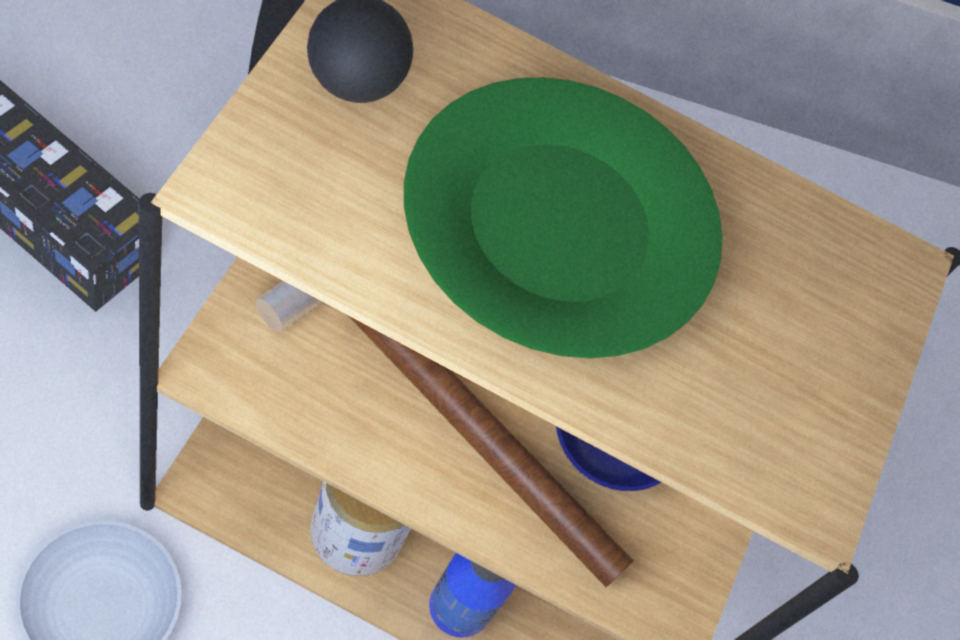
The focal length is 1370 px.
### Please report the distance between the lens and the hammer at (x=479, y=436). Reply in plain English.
Depth: 0.887 m.

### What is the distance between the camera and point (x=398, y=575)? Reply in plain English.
About 1.078 m from the camera.

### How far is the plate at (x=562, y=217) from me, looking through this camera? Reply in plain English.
It's roughly 0.741 m from the lens.

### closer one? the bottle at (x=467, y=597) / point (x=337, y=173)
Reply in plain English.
Should be point (x=337, y=173).

